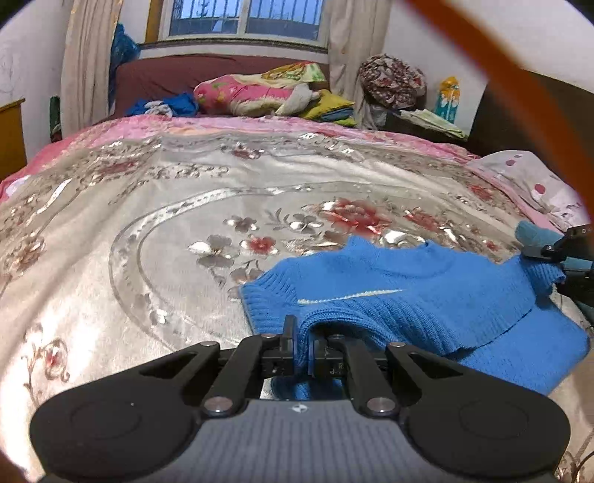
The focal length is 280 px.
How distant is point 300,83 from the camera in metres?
1.45

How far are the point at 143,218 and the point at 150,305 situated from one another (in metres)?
0.14

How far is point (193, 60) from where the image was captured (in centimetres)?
145.5

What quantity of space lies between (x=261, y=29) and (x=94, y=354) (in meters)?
2.36

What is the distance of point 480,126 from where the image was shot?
116.8 cm

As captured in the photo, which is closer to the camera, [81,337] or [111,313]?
[81,337]

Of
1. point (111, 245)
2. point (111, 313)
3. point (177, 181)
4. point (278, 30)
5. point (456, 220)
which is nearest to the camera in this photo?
point (111, 313)

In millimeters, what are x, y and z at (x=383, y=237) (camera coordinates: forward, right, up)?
(354, 112, 26)

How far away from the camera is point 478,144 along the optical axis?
3.918 ft

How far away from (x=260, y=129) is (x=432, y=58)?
5.533ft

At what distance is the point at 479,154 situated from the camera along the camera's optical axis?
119.8 cm

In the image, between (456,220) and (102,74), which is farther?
(102,74)

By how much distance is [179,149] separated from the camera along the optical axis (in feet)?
1.71

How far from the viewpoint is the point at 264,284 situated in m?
0.23

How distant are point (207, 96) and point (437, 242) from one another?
152.1cm

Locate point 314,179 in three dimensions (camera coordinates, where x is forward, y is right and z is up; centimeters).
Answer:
(47.6, 2.7, 13.8)

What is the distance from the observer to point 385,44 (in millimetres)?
1710
